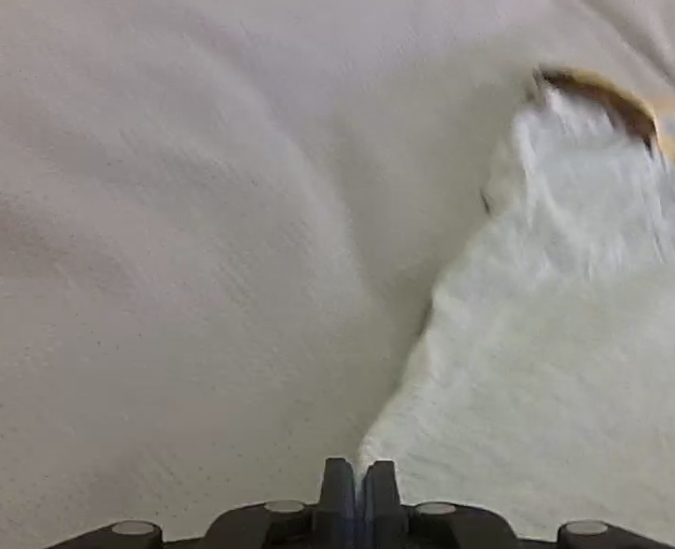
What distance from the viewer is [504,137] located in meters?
0.288

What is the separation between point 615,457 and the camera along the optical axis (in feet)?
0.714

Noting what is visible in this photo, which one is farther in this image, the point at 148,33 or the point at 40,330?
the point at 148,33

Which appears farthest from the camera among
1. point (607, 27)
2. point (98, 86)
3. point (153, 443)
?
point (607, 27)

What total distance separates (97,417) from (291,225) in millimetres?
94

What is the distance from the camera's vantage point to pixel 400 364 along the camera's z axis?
0.727 feet

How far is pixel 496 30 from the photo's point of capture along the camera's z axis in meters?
0.339

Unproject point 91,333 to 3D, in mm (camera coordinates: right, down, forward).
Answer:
(-73, 17, 197)

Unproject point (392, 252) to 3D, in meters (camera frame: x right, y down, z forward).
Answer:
(0.019, -0.008, 0.244)

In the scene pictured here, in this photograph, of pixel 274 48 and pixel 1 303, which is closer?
pixel 1 303

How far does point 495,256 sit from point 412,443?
3.28 inches

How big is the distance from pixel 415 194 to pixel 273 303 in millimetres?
77

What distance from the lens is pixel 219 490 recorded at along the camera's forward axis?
0.183 meters

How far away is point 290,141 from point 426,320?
0.086m

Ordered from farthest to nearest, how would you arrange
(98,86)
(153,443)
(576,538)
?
1. (98,86)
2. (153,443)
3. (576,538)

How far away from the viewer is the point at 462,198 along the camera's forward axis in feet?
0.874

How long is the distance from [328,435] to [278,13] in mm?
192

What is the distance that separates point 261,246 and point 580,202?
0.137 meters

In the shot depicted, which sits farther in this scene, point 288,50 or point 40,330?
point 288,50

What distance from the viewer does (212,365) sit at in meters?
0.203

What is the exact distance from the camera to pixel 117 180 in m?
0.227

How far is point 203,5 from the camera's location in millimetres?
286

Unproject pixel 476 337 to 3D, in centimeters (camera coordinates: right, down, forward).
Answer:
(4.7, 2.1, 23.0)
